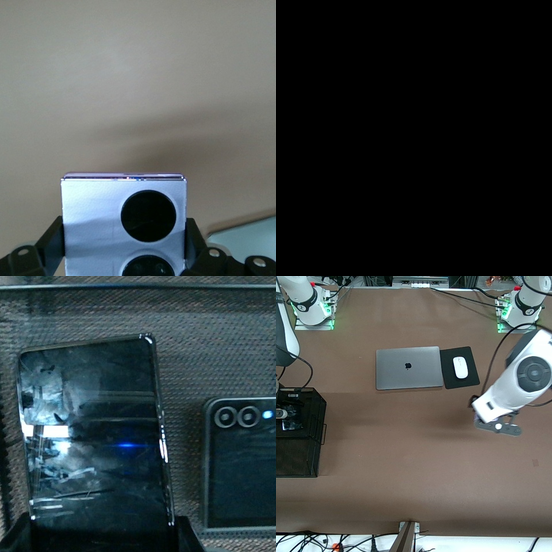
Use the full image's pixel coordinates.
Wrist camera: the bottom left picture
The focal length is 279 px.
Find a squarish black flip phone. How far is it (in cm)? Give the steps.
Position in the image: (264, 465)
Endpoints: (266, 397), (266, 529)
Span in pixels = 529 - 397 = 132 px
Real span ~ 8.1 cm
Distance = focal length * real span / span in pixels = 279 * 8.1 / 132 = 17.1 cm
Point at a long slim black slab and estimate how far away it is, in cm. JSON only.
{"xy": [93, 452], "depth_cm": 13.7}
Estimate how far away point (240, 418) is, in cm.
15.8
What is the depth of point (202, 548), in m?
0.12
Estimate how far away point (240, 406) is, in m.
0.16
